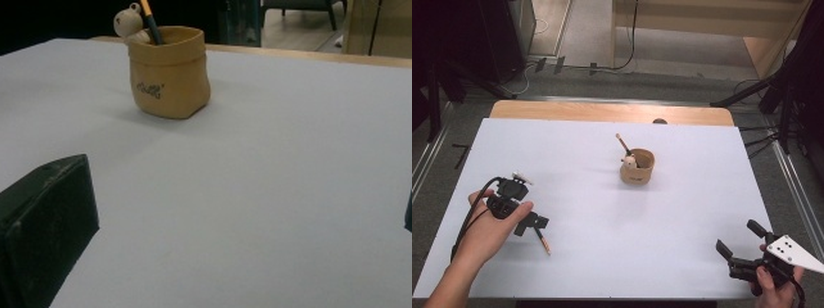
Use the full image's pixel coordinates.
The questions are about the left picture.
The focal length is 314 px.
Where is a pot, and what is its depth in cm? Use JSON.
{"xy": [169, 71], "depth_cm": 29.8}
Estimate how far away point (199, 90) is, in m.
0.325
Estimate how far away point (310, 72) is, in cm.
40.9
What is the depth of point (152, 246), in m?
0.196
